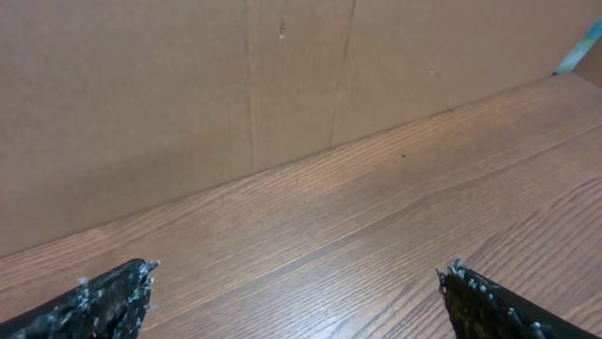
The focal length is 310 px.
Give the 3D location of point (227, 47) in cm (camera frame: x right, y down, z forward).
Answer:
(-8.4, -13.6, 34.0)

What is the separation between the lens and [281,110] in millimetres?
441

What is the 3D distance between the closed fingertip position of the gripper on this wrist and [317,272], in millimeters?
326

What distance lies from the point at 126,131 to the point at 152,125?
29 millimetres

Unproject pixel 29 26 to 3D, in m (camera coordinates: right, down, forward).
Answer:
(-0.224, -0.118, 0.250)

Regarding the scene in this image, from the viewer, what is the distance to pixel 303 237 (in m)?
0.436

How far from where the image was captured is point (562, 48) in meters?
0.705

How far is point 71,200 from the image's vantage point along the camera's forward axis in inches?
14.95

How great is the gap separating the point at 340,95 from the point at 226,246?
280mm

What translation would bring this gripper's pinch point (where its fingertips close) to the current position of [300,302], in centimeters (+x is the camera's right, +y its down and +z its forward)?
(-0.1, 13.1, 28.2)

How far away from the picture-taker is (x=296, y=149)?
51.7 centimetres

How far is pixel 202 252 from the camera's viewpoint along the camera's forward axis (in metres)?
0.412

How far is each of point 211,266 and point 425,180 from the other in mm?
369

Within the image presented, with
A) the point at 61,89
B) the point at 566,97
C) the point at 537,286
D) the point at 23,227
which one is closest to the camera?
the point at 61,89

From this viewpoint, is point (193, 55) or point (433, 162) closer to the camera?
point (193, 55)

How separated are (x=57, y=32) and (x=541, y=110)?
85.5 cm

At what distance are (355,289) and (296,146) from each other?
0.239m

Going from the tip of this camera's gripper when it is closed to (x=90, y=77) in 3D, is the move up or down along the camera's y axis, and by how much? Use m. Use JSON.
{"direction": "up", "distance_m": 0.124}

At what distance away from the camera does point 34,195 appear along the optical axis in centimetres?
35.3

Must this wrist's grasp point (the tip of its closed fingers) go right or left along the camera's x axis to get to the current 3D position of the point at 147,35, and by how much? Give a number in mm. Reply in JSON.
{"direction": "left", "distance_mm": 149}

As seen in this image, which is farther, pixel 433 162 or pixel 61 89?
pixel 433 162

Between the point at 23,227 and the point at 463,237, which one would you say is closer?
the point at 23,227

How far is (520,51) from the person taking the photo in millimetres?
630

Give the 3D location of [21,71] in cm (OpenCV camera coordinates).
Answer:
(-24.8, -8.7, 26.7)

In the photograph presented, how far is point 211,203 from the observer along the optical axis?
1.523 feet

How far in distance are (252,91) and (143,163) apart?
0.553ft

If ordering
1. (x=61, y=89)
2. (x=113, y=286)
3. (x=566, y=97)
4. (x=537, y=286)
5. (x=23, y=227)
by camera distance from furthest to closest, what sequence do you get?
(x=566, y=97)
(x=537, y=286)
(x=23, y=227)
(x=61, y=89)
(x=113, y=286)
